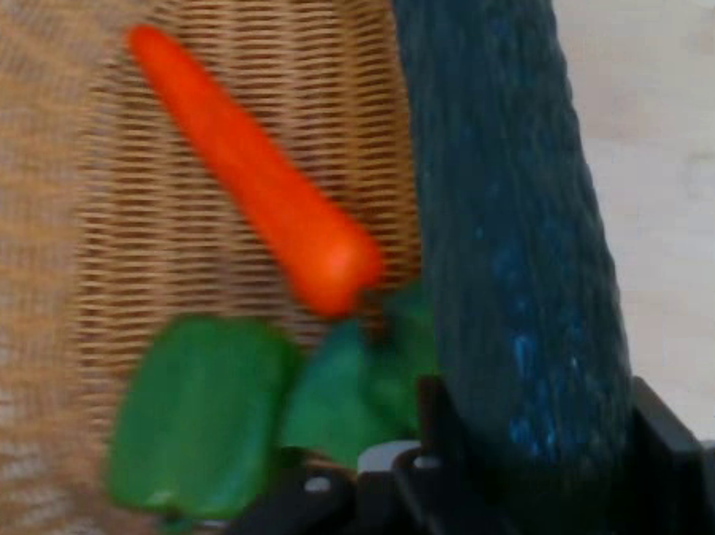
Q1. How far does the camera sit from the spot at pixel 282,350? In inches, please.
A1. Depth: 14.4 in.

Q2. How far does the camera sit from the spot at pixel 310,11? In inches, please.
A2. Depth: 18.1 in.

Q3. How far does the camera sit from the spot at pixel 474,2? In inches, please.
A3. Depth: 6.4 in.

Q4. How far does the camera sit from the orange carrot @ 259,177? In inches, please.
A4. Depth: 15.9 in.

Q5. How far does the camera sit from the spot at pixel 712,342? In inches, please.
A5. Depth: 15.5 in.

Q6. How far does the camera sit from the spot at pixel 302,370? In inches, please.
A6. Depth: 14.7 in.

